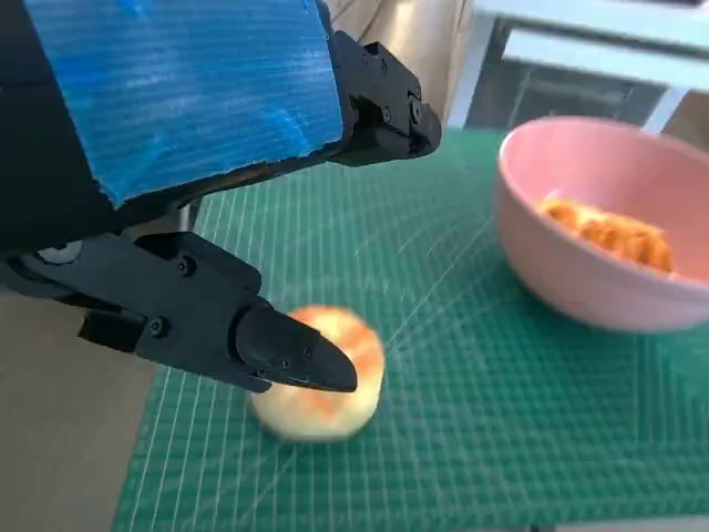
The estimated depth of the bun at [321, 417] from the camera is 21 centimetres.
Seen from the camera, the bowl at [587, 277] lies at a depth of 24 centimetres.
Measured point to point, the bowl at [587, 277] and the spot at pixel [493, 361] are 9 centimetres apart.
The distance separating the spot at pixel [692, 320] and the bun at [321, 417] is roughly 22 centimetres.
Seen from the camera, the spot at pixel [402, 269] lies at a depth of 35 centimetres.
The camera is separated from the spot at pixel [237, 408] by 25 centimetres.
